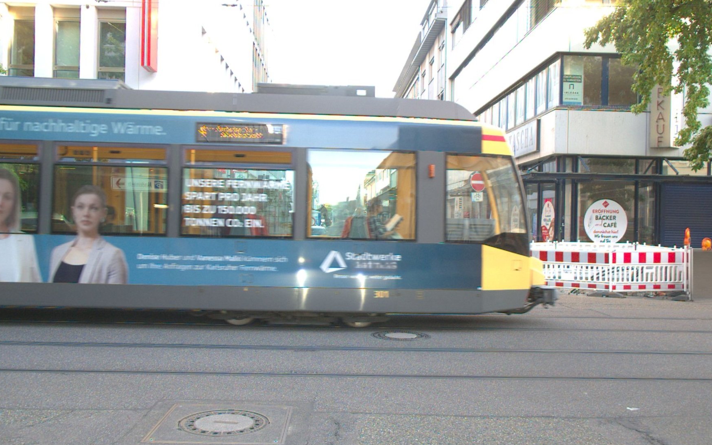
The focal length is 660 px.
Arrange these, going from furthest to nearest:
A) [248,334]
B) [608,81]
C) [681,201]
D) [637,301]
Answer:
[608,81], [681,201], [637,301], [248,334]

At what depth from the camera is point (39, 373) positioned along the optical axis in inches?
258

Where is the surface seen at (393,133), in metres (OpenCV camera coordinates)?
(0.54, -1.22, 9.53)

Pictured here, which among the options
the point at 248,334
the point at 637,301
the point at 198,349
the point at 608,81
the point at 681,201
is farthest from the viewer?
the point at 608,81

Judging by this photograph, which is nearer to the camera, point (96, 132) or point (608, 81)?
point (96, 132)

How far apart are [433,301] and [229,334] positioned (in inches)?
115

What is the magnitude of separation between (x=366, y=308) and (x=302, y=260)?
112 centimetres

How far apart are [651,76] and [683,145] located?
5.10m

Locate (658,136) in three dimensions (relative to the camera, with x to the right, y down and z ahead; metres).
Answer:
(9.43, -2.56, 20.61)

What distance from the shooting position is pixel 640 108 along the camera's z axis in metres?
16.9

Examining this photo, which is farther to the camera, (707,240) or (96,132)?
(707,240)

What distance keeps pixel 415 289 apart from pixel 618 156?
559 inches

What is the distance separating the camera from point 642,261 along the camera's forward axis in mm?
16062

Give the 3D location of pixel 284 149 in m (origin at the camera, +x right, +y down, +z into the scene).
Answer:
(-1.03, -1.00, 9.49)

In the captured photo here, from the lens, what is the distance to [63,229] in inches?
362

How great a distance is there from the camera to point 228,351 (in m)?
7.92

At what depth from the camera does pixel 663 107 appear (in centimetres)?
2053

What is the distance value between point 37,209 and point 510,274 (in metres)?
6.85

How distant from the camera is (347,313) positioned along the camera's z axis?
31.9ft

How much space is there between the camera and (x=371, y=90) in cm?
993

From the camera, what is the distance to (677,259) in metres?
16.2

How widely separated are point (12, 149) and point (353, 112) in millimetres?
4899
